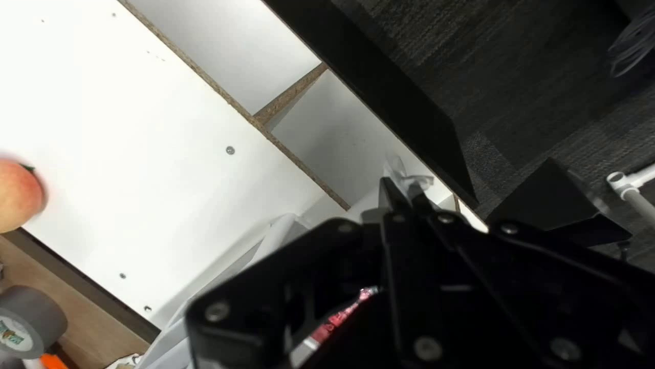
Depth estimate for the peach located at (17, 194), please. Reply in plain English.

From the lens, the peach located at (17, 194) is about 35.4 centimetres away.

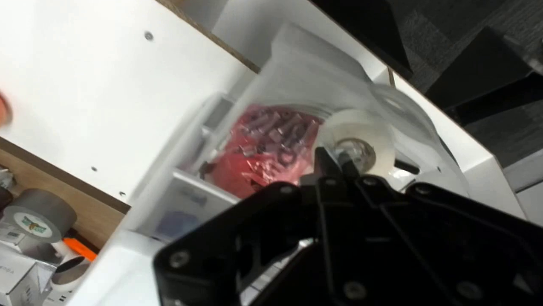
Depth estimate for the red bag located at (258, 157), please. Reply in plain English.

From the lens, the red bag located at (258, 157) is about 22.8 centimetres away.

